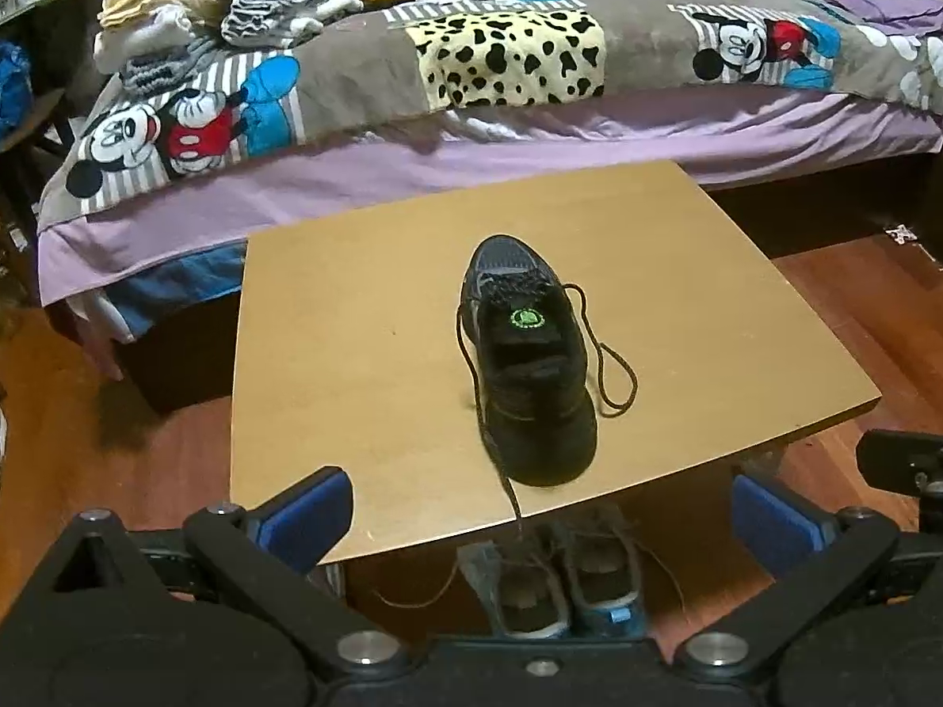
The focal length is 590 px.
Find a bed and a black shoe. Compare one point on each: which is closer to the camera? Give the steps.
Bed: at (541, 66), depth ≈ 81.2 cm
Black shoe: at (529, 367), depth ≈ 43.5 cm
Comparison: 43.5 < 81.2
Answer: black shoe
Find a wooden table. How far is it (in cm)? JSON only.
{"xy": [351, 336], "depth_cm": 59.4}
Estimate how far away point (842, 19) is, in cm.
99.4
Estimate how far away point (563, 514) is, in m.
0.472
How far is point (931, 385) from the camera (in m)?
0.952
